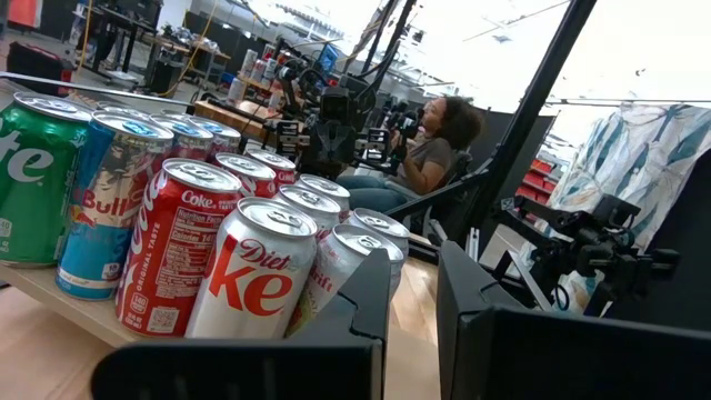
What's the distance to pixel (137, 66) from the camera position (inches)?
About 205.3 in.

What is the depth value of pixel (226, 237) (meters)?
I'd estimate 0.219 m.

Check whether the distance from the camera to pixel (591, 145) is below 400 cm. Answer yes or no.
yes

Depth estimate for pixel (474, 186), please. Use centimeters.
The depth is 78.0 cm.

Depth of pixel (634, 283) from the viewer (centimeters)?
Estimated at 68.5 cm.

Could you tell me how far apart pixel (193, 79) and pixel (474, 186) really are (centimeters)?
Looks like 546.8 cm.

